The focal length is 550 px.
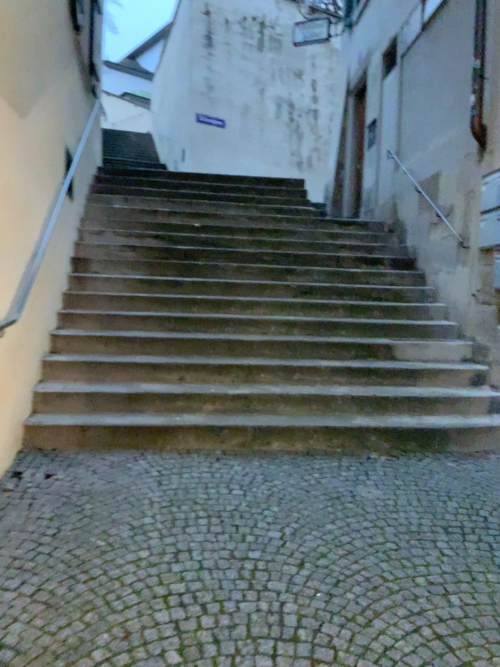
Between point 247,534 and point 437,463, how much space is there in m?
1.59

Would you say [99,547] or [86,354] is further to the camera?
[86,354]

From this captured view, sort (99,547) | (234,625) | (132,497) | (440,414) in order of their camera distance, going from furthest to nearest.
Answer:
(440,414) → (132,497) → (99,547) → (234,625)

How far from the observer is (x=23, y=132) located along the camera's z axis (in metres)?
2.86

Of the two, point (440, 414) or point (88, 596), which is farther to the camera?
point (440, 414)

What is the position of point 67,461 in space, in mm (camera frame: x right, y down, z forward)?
(-1077, 801, 3289)

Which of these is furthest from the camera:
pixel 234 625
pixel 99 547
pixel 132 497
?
pixel 132 497

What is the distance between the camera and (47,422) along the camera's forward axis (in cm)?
359

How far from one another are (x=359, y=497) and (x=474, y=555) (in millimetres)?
702

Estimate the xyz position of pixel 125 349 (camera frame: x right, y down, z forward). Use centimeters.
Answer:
(-98, 18, 439)

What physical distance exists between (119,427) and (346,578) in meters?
2.02

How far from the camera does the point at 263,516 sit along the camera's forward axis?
2748 millimetres

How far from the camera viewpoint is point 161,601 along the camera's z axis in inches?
78.8

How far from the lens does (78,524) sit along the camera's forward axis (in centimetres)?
251

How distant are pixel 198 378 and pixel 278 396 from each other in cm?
62

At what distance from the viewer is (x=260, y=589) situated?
2119 mm

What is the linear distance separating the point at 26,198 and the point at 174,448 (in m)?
1.78

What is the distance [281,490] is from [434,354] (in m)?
2.17

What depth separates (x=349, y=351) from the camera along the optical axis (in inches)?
183

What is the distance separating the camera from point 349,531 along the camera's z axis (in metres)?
2.62

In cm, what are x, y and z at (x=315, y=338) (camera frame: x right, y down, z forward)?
(57, 11, 477)

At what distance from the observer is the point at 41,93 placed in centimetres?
334

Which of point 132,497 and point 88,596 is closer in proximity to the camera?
point 88,596
